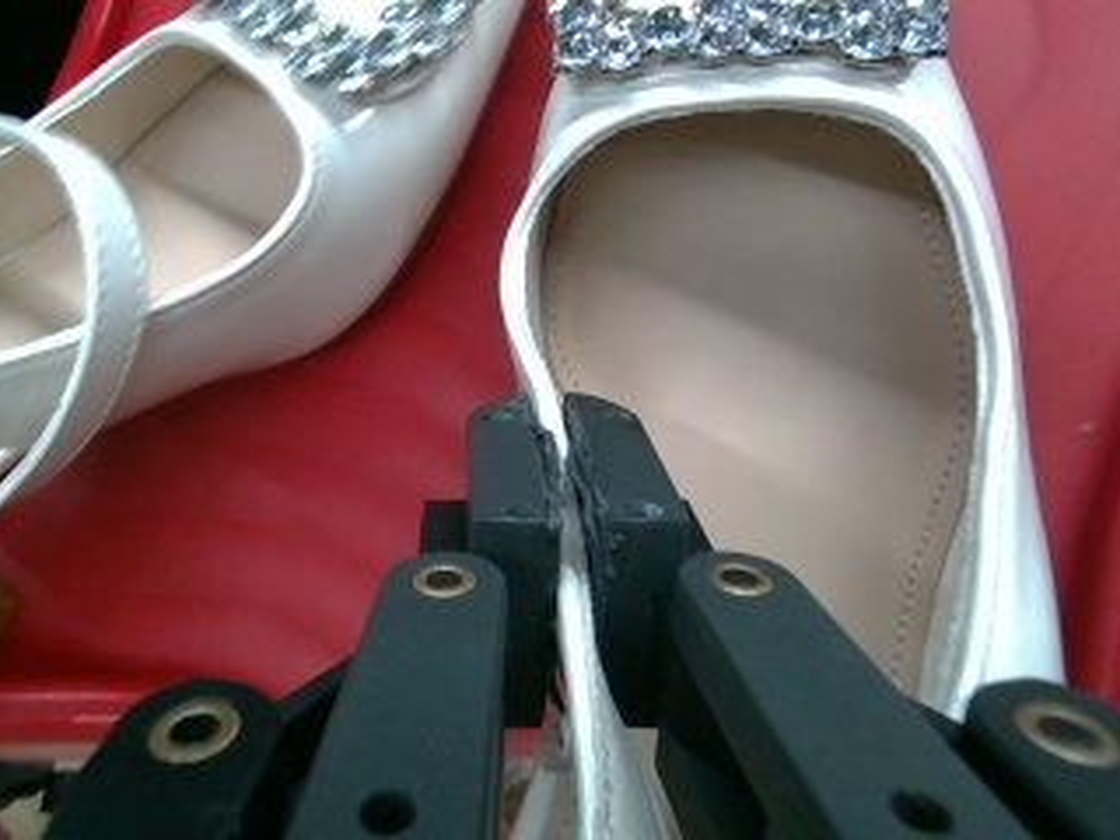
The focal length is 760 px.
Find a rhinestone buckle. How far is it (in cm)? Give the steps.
Position in the image: (614, 36)
Edge pixels: (558, 36), (946, 36)
Apparent span = 946 - 558 = 388 px
Physical span ~ 6.2 cm
Distance = focal length * physical span / apparent span = 760 * 6.2 / 388 = 12.1 cm
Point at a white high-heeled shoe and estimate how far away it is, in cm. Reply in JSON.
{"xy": [253, 148], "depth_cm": 16.9}
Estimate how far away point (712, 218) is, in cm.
15.0
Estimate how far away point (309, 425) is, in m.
0.17
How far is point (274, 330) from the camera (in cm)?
15.0
